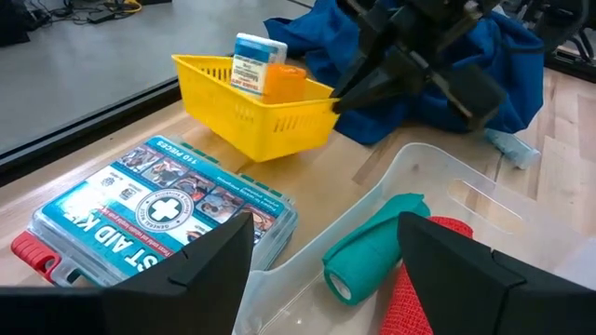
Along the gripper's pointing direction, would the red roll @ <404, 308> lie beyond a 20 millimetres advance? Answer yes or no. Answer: Yes.
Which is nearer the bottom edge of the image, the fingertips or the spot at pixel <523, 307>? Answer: The spot at pixel <523, 307>.
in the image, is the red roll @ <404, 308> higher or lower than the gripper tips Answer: Lower.
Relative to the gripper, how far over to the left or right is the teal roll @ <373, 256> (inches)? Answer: Right 1.5 inches.
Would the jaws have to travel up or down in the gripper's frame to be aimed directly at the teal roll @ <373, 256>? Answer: Down.
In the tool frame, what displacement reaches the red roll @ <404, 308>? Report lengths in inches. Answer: Right 2.2 inches, then down 3.7 inches, then forward 2.1 inches.
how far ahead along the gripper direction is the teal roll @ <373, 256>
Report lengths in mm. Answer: 74 millimetres.
